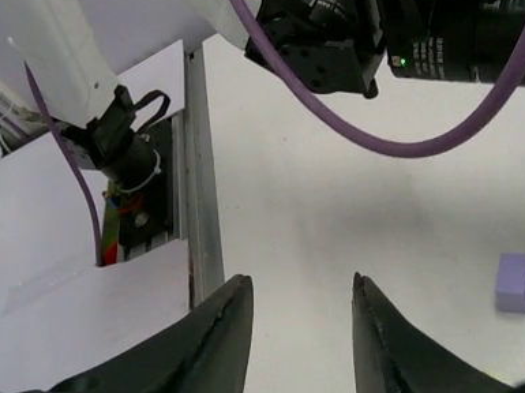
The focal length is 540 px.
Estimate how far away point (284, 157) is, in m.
0.592
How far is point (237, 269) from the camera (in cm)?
52.7
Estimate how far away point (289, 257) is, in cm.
50.7
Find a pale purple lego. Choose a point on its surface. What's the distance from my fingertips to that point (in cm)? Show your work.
Where the fingertips would meet: pixel (302, 287), depth ≈ 14.9 cm
Pale purple lego: pixel (517, 273), depth ≈ 36.8 cm
Ahead = object depth − fingertip depth = 36.8 − 14.9 = 21.9 cm
Right of the fingertips ≈ 13.9 cm
Down from the fingertips ≈ 1.5 cm
Total distance = √(ahead² + right² + down²) = √(21.9² + 13.9² + 1.5²) = 26.0 cm
